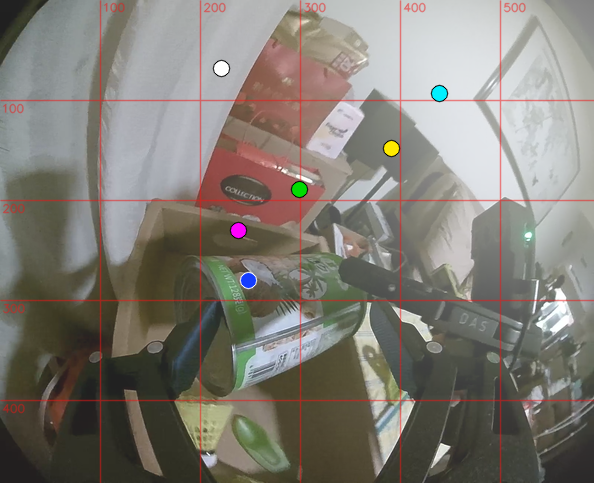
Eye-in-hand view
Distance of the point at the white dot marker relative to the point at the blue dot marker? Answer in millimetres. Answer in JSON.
{"answer_mm": 238}
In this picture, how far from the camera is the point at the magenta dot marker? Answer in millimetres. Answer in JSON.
{"answer_mm": 278}
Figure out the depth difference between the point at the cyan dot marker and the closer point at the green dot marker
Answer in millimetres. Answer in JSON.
{"answer_mm": 198}
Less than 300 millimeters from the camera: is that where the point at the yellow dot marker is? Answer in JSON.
{"answer": false}
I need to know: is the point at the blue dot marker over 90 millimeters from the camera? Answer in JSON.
{"answer": true}
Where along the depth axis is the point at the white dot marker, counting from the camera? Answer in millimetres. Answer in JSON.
{"answer_mm": 197}
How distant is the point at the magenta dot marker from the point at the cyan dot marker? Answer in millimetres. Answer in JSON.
{"answer_mm": 1045}
